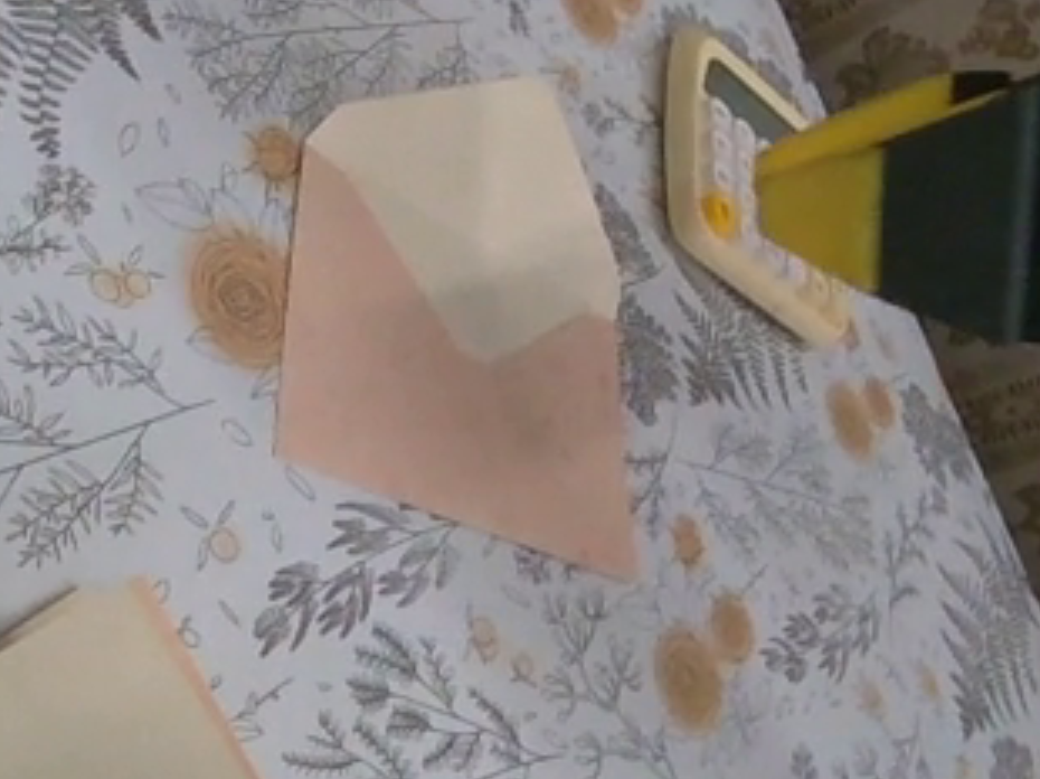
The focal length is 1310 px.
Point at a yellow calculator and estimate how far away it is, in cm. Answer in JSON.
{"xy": [726, 115], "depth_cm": 61.1}
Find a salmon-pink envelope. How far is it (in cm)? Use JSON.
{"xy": [447, 337], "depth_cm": 45.0}
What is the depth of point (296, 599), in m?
0.368
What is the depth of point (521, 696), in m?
0.419
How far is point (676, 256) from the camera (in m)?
0.581
